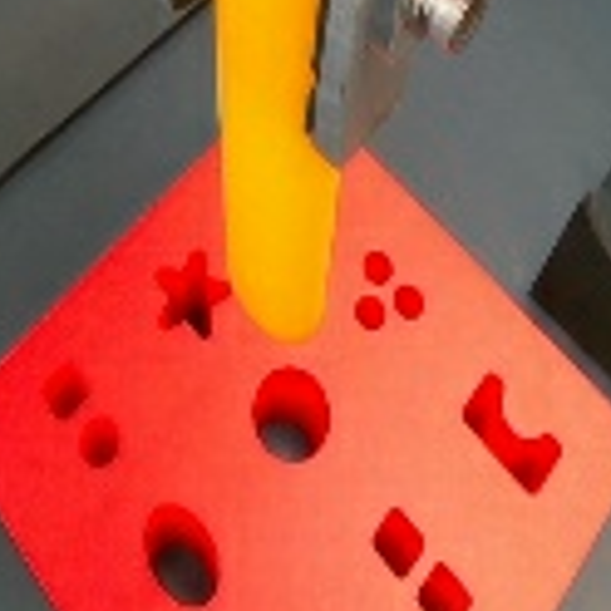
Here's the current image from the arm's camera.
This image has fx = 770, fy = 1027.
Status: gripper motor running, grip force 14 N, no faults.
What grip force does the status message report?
The reported grip force is 14 N.

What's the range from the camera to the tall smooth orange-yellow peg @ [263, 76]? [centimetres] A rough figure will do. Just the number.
15

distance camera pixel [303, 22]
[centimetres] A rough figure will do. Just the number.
14

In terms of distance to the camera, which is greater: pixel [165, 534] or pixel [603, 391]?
pixel [603, 391]

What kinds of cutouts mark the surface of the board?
It has a star-shaped hole, round and oval holes, diamond-shaped holes and a curved notched one.

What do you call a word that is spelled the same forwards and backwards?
A palindrome.

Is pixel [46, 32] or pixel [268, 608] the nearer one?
pixel [268, 608]

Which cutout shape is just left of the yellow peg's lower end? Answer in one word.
Star

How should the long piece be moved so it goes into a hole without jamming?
Keep it upright and lower it slowly.

